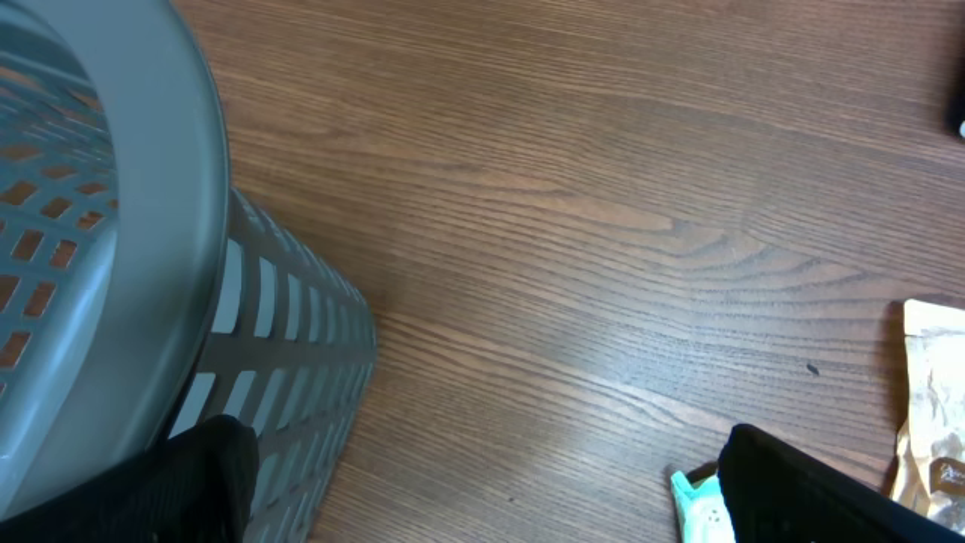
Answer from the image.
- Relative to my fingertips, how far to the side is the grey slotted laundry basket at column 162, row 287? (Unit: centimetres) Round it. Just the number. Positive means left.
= 5
